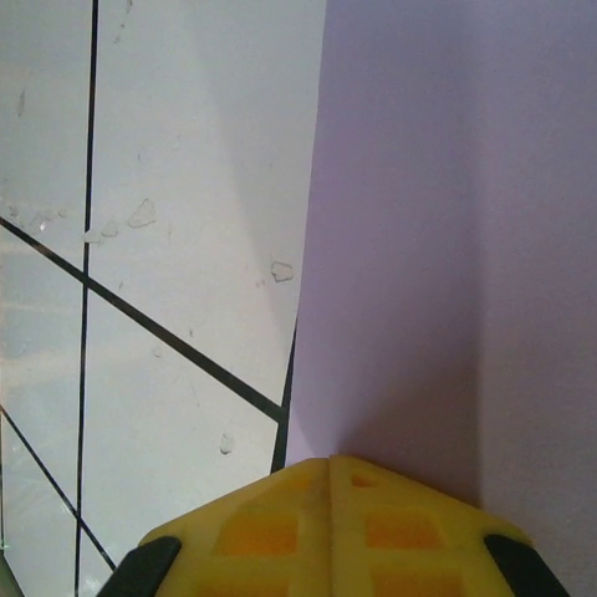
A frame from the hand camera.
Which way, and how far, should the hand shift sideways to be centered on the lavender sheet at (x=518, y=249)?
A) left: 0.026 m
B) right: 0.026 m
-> B
